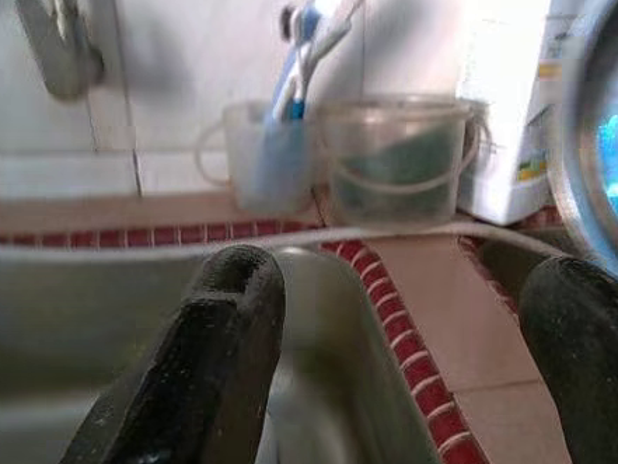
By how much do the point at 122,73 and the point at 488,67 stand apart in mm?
281

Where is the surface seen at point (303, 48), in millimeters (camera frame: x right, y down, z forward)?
(-3, -124, 383)

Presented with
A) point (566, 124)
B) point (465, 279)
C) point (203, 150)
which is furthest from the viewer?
point (203, 150)

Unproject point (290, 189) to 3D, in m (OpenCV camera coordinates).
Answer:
(-0.014, -0.034, 0.450)

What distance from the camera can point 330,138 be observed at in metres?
0.40

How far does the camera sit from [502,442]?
0.829 ft

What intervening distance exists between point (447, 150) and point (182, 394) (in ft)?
1.20

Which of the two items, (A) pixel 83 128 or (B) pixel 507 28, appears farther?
(A) pixel 83 128

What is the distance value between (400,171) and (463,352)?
140 millimetres

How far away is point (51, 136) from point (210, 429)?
461 millimetres

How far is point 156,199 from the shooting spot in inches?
19.36

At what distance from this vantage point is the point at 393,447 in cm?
33.1

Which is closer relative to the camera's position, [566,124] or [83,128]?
[566,124]

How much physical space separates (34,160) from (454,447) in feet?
1.29

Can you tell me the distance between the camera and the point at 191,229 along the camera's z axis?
44.9cm

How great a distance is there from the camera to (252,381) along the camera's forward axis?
0.262ft

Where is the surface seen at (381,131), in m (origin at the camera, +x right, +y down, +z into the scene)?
(0.050, -0.069, 0.383)

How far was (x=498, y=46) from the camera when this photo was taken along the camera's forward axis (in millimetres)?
405

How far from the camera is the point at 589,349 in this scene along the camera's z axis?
0.08 meters

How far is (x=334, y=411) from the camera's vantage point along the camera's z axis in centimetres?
44.5

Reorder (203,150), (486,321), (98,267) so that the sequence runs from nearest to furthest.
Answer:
1. (486,321)
2. (98,267)
3. (203,150)

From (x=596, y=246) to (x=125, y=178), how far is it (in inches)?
15.83

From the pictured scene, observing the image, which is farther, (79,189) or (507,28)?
(79,189)
